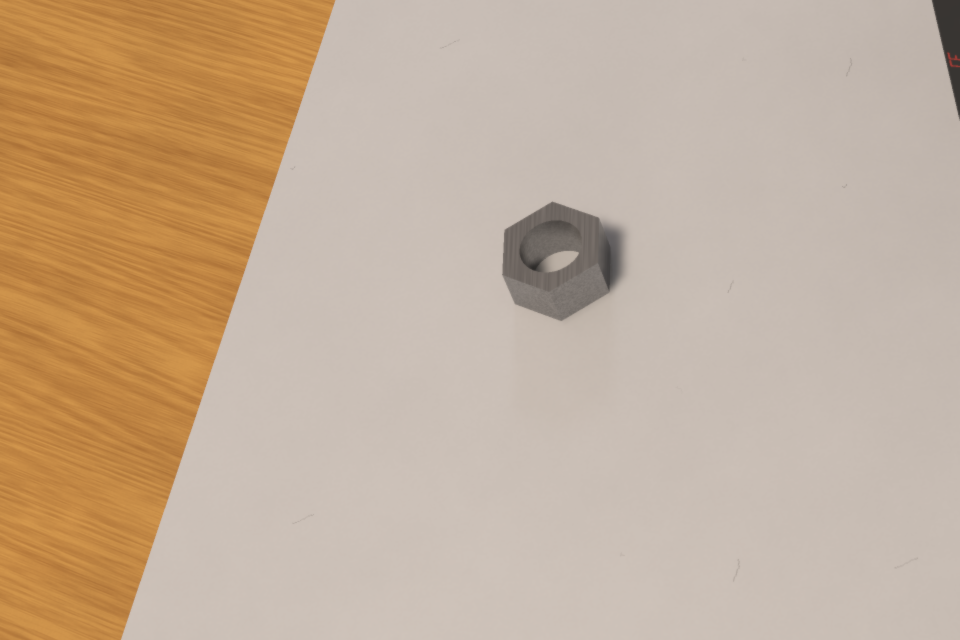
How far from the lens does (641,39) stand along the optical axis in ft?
2.207

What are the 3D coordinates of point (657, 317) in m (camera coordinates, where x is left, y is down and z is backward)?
(-0.035, 0.000, -0.630)

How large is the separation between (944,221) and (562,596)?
0.347 ft

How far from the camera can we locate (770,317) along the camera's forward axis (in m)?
0.623

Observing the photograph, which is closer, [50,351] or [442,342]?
[442,342]

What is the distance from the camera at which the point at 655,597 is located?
1.945ft

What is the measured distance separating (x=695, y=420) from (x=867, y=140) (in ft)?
0.234

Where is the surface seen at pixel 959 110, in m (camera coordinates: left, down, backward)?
(-0.092, -0.040, -0.622)

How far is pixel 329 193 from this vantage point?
670 mm

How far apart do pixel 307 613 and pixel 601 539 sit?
5.8 cm

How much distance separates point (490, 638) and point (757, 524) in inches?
2.11

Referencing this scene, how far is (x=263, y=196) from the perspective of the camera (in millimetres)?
1047

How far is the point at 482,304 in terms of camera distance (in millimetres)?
643

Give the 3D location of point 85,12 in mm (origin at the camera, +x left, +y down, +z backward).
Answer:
(136, -106, -1117)

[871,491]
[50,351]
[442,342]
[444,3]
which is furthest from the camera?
[50,351]

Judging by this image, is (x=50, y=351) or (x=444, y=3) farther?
(x=50, y=351)

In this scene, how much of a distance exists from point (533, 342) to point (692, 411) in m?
0.038

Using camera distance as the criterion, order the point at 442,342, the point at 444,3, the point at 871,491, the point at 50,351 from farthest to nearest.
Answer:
the point at 50,351, the point at 444,3, the point at 442,342, the point at 871,491

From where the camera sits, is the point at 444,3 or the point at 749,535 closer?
the point at 749,535

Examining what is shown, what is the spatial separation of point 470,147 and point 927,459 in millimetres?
127

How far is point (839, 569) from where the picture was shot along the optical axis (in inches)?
23.07

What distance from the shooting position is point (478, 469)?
62.0cm

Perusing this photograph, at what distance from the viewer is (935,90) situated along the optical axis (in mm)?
644
